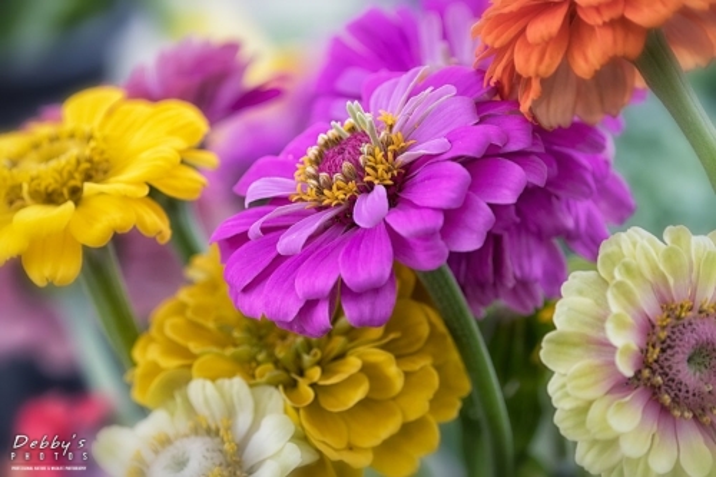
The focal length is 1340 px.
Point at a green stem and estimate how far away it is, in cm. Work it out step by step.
Position in the image: (476, 368)
Endpoints: (440, 268), (511, 474)
Size in the image = sqrt((511 - 440)^2 + (474 - 268)^2) = 218 px
Actual size: about 4.9 cm
Distance from the camera = focal length * actual size / size in the image = 1340 * 4.9 / 218 = 30.1 cm
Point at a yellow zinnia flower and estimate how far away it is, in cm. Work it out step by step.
Position in the image: (315, 373)
Endpoints: (146, 333), (458, 404)
Size in the image = sqrt((458 - 146)^2 + (404 - 333)^2) = 320 px
Actual size: about 7.3 cm
Distance from the camera = focal length * actual size / size in the image = 1340 * 7.3 / 320 = 30.6 cm
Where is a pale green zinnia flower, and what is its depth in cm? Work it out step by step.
Position in the image: (208, 436)
Endpoints: (93, 447), (294, 427)
Size in the image = sqrt((294 - 93)^2 + (447 - 427)^2) = 202 px
Actual size: about 4.6 cm
Distance from the camera = focal length * actual size / size in the image = 1340 * 4.6 / 202 = 30.5 cm
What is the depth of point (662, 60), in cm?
27.4
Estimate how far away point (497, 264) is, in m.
0.300
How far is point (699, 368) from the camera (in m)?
0.273
